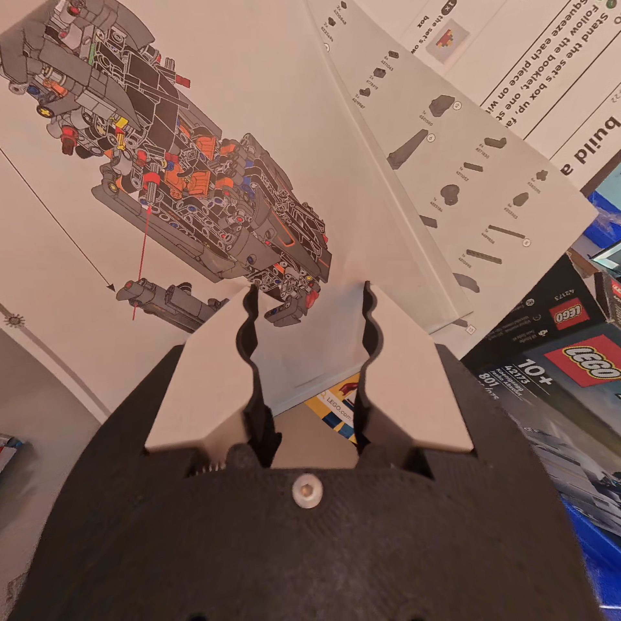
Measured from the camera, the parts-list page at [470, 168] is 14.1 cm away.
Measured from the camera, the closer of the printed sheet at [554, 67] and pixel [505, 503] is pixel [505, 503].
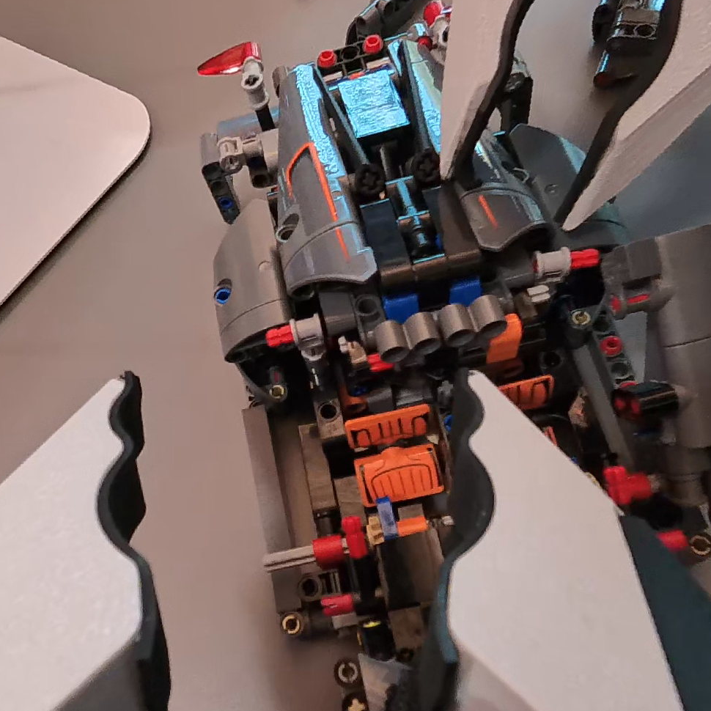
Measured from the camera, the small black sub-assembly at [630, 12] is 25.4 cm away.
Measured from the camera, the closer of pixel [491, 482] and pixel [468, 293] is pixel [491, 482].
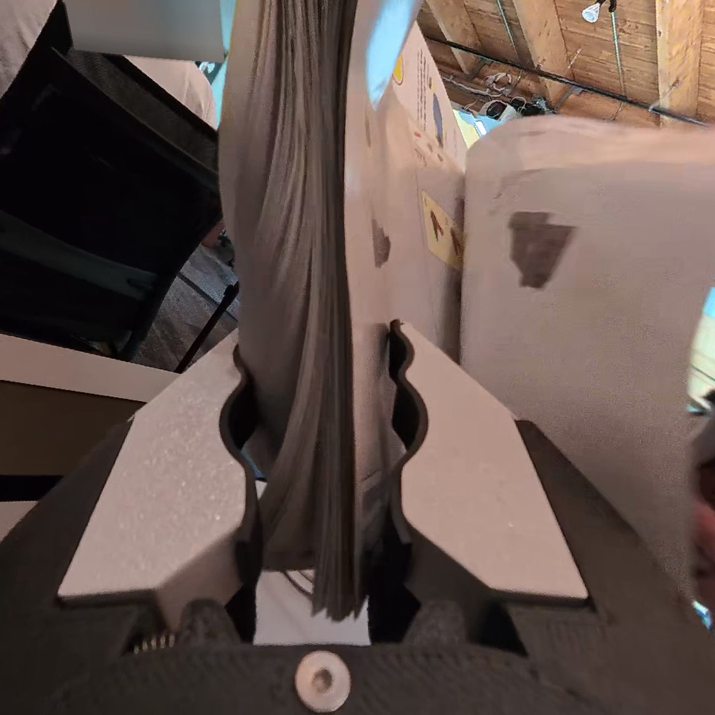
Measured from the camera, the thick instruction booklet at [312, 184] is 9.9 cm away.
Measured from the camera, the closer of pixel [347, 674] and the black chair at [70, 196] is pixel [347, 674].
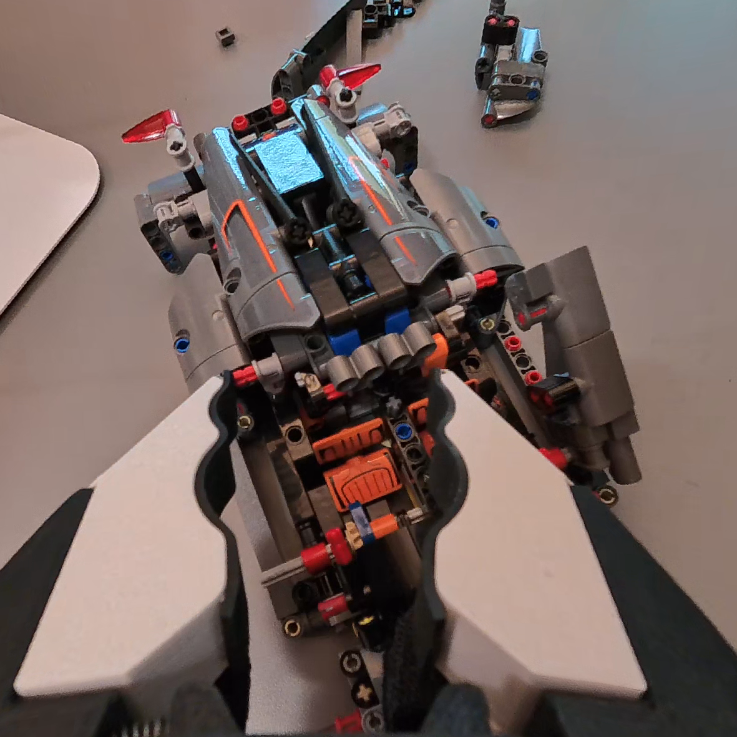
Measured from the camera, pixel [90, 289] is 22.7 cm away.
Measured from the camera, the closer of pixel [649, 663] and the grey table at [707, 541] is pixel [649, 663].
